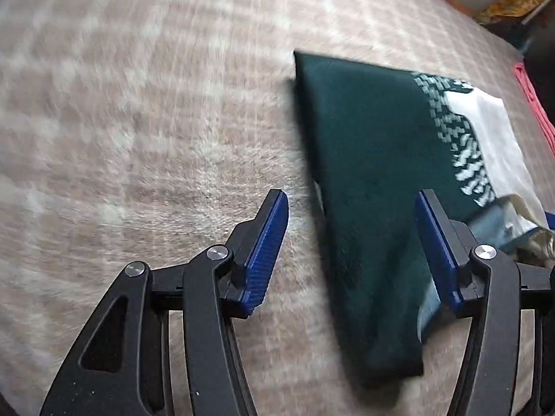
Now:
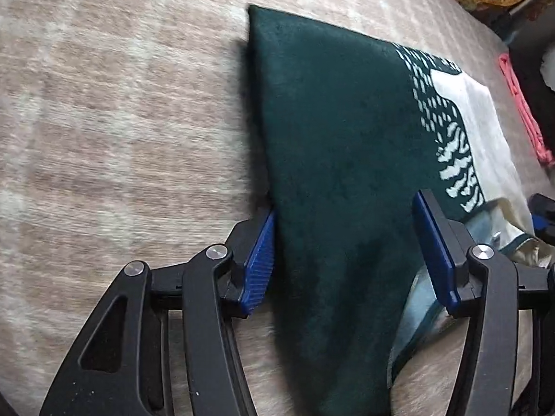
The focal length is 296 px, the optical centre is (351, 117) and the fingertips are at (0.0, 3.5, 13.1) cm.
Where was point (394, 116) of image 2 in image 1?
[414, 132]
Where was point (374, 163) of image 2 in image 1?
[398, 171]
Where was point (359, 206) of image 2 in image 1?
[386, 206]
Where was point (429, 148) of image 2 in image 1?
[445, 156]
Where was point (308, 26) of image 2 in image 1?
[341, 65]
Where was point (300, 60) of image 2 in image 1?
[336, 94]
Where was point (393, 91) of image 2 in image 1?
[413, 112]
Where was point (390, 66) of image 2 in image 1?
[409, 92]
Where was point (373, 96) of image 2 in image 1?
[396, 118]
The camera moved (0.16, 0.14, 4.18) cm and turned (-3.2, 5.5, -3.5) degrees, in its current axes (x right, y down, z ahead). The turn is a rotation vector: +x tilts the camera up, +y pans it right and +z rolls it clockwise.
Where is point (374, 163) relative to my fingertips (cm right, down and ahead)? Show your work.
Same point in image 1: (398, 171)
Lens distortion: small
Without the rotation = (398, 171) rotated by (3.2, -5.5, 3.5) degrees = (366, 155)
Disparity in x = 366 - 374 = -8 px, too small to triangulate
Depth by eye ≈ 13.4 cm
Right of the camera = (x - centre x) * depth / focal length = (374 - 351) * 13.4 / 296 = 1.0 cm
Down from the camera = (y - centre y) * depth / focal length = (163 - 117) * 13.4 / 296 = 2.1 cm
Offset = (right, down, depth) - fingertips = (1.0, 2.1, 13.4) - (0.0, 3.5, 13.1) = (1.0, -1.4, 0.3) cm
Between the fingers? maybe
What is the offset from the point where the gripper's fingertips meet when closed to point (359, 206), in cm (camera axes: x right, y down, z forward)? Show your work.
Same point in image 1: (386, 206)
Lens distortion: too large to triangulate
Depth by eye ≈ 12.2 cm
Right of the camera = (x - centre x) * depth / focal length = (359 - 351) * 12.2 / 296 = 0.3 cm
Down from the camera = (y - centre y) * depth / focal length = (206 - 117) * 12.2 / 296 = 3.7 cm
Offset = (right, down, depth) - fingertips = (0.3, 3.7, 12.2) - (0.0, 3.5, 13.1) = (0.3, 0.2, -0.9) cm
Between the fingers? yes
